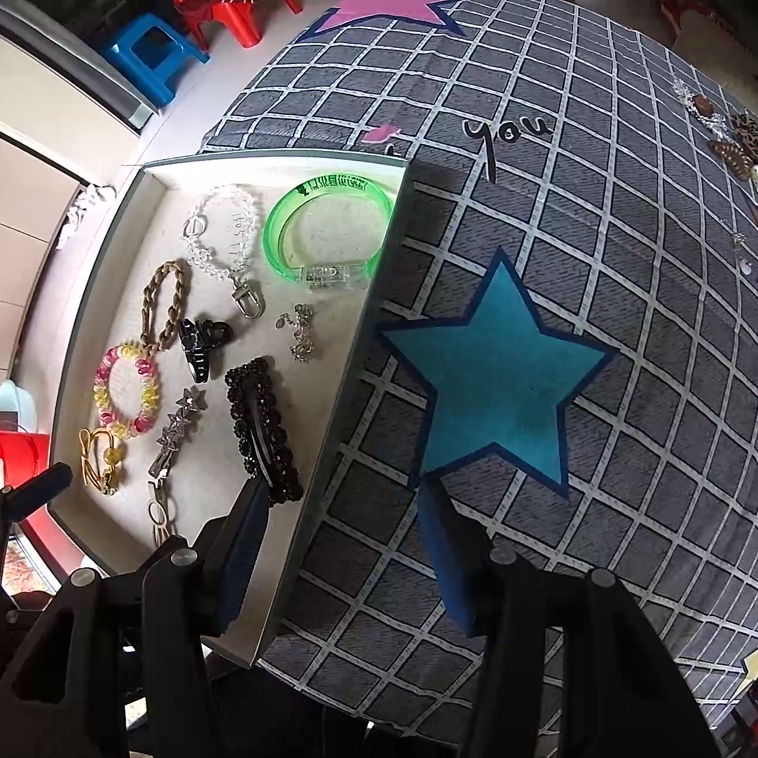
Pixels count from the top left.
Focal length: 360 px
I'd like to know which is nearer the camera: the black beaded snap clip seen at [262, 438] or the shallow white tray seen at [109, 527].
The black beaded snap clip.
Report the longest visible dimension of the black beaded snap clip seen at [262, 438]. I need it in millimeters. Don't use digits.
Seventy-eight millimetres.
Estimate how far the shallow white tray seen at [109, 527] lies from the black beaded snap clip seen at [262, 438] in the physical scene. I need it in millimeters. Don't use digits.
One hundred sixty-five millimetres.
